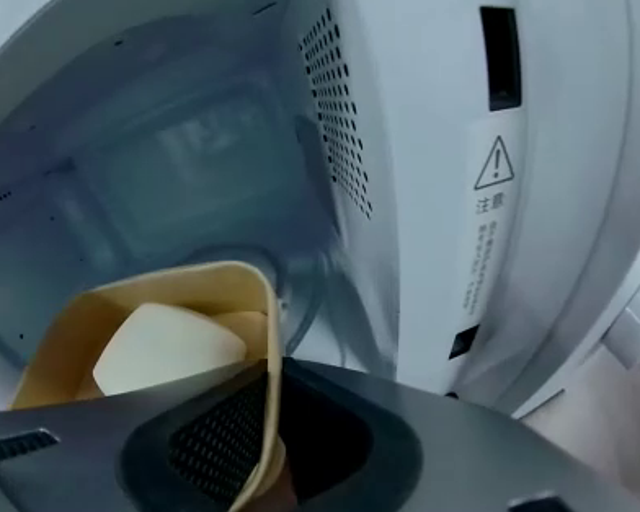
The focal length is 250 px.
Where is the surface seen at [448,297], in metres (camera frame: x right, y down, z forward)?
(0.042, 0.014, 0.079)

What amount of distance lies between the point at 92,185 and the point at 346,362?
0.332m

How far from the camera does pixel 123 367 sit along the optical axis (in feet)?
0.333

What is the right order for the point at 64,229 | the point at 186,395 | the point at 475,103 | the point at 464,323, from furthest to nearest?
the point at 64,229
the point at 464,323
the point at 186,395
the point at 475,103

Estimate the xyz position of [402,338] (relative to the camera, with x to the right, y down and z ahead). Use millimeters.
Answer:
(30, 30, 89)

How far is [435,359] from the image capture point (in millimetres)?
104

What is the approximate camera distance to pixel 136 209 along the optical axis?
0.251 metres

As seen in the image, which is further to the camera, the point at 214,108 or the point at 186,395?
the point at 214,108

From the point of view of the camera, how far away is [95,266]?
0.229 meters

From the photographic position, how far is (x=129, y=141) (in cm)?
20.3

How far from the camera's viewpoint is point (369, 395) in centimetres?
7.9

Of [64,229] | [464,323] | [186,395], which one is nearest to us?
[186,395]

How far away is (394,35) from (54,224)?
0.342 m

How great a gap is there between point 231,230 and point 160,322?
0.173m

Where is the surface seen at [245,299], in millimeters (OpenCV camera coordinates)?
(-41, 25, 132)

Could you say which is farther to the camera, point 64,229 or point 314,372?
point 64,229

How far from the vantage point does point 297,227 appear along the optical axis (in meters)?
0.246

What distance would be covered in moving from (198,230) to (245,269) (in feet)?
0.627

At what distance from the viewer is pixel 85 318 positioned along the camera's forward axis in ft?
0.404

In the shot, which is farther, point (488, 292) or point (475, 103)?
point (488, 292)

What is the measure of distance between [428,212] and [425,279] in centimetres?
2.2

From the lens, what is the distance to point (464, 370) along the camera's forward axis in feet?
0.396

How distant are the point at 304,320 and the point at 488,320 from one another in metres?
0.111
